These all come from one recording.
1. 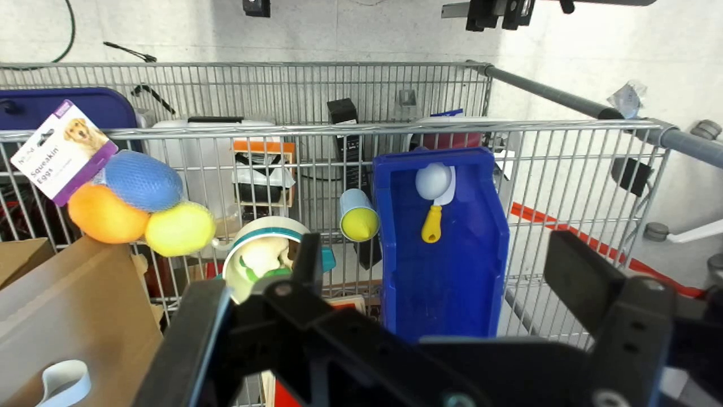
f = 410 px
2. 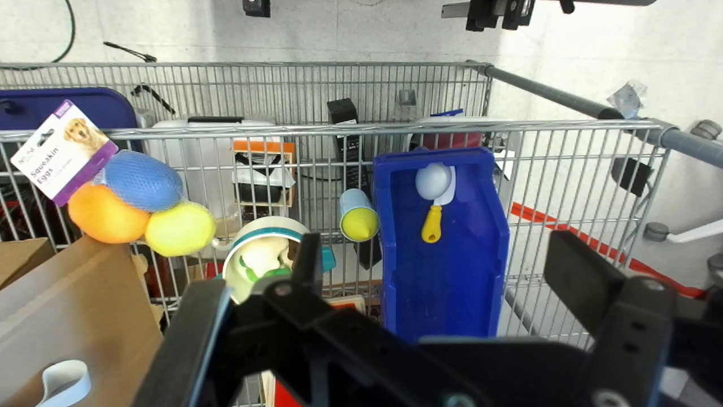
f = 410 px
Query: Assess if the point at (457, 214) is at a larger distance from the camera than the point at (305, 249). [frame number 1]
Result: Yep.
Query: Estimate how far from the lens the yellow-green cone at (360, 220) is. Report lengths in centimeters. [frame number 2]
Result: About 48.8 cm.
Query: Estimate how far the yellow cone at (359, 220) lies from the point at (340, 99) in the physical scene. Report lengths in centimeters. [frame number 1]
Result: About 73.1 cm.
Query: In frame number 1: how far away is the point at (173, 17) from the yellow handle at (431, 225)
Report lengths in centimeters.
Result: About 91.4 cm.
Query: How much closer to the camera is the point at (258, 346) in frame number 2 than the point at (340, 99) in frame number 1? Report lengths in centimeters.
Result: 103.7 cm.
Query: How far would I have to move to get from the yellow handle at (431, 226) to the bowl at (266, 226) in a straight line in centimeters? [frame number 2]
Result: About 21.9 cm.
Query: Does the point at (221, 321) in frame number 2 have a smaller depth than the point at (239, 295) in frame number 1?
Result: Yep.
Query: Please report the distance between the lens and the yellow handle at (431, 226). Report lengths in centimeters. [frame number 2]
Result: About 56.2 cm.
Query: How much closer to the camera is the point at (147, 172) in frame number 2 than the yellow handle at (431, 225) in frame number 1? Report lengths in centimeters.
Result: 10.2 cm.
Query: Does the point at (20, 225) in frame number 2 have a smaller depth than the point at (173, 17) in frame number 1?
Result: Yep.
